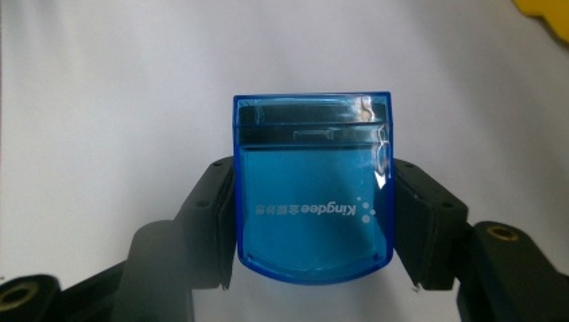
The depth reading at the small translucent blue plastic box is eight centimetres.
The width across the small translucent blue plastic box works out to five centimetres.
